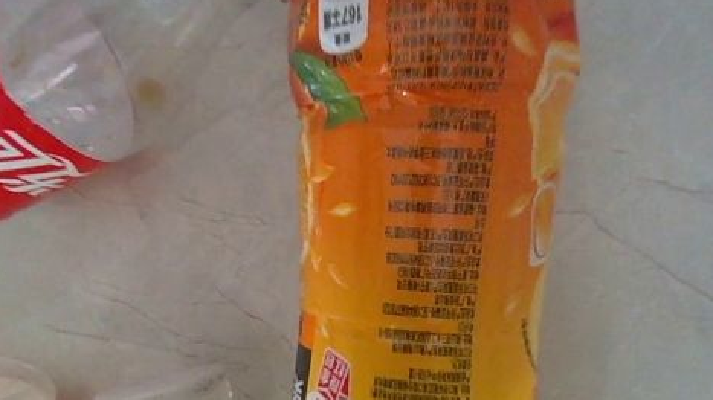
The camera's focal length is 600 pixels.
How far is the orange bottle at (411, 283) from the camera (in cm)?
12.5
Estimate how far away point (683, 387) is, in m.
0.16
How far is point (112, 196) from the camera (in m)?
0.20
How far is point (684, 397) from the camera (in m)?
0.16
